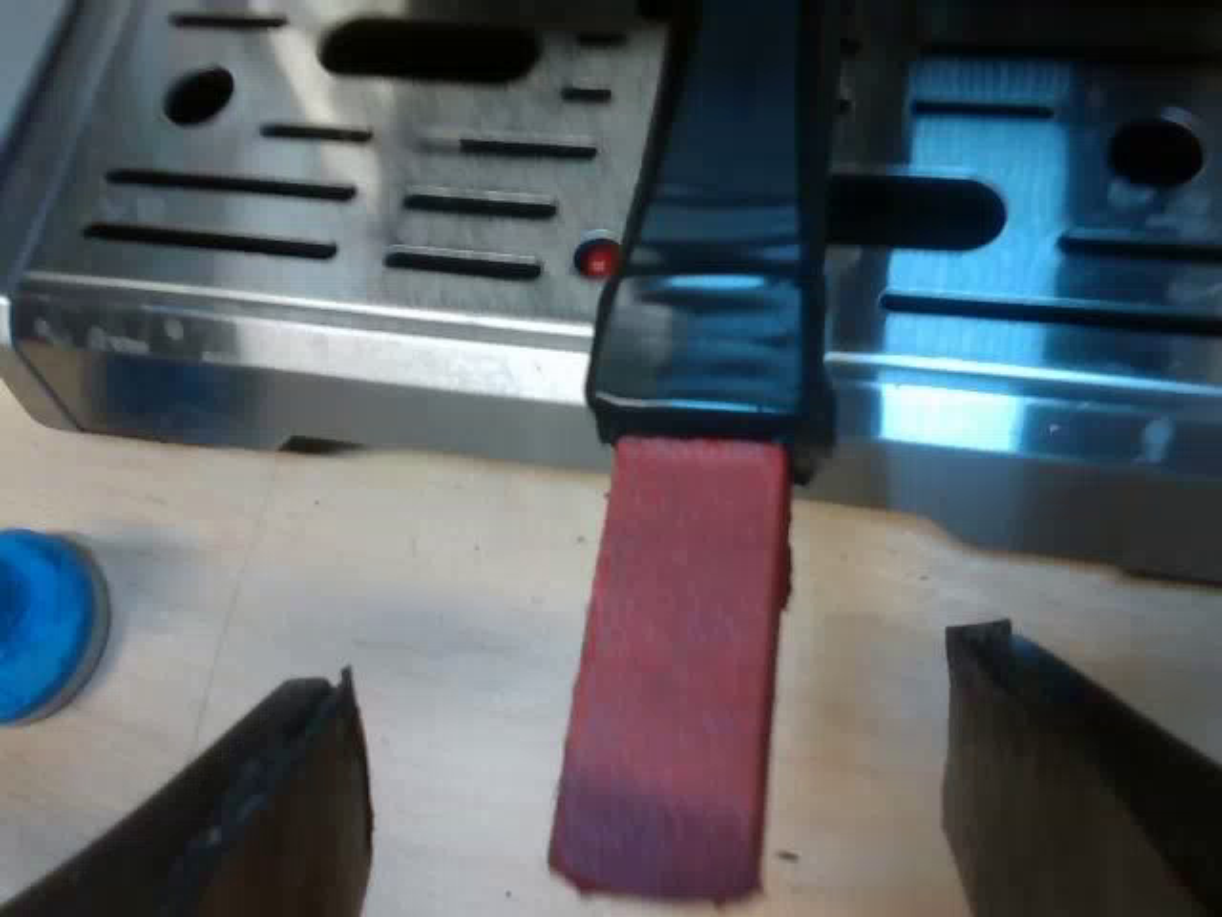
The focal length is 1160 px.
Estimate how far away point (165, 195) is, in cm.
28.3
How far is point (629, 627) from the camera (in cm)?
12.2
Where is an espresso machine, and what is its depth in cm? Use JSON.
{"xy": [380, 363], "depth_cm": 26.0}
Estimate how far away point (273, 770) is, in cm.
9.2
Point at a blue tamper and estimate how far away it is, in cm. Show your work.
Position in the image: (37, 623)
Edges: (55, 533), (55, 709)
Span in the image = 709 - 533 = 176 px
Actual span ≈ 4.6 cm
Distance = focal length * actual span / span in the image = 1160 * 4.6 / 176 = 30.3 cm
